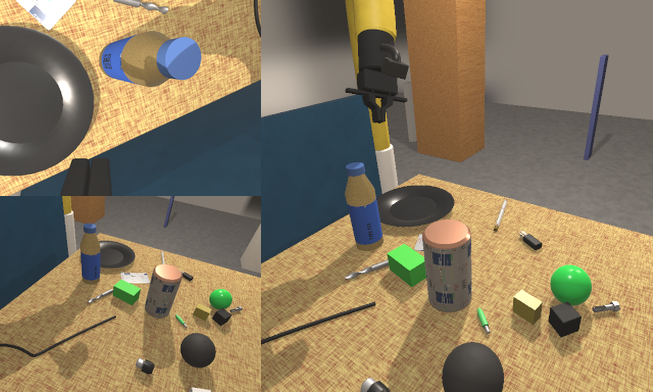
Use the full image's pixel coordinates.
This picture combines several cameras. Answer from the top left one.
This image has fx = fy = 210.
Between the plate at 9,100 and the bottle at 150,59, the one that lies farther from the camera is the plate.
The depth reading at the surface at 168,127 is 72.0 cm.
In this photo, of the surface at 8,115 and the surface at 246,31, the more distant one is the surface at 246,31.
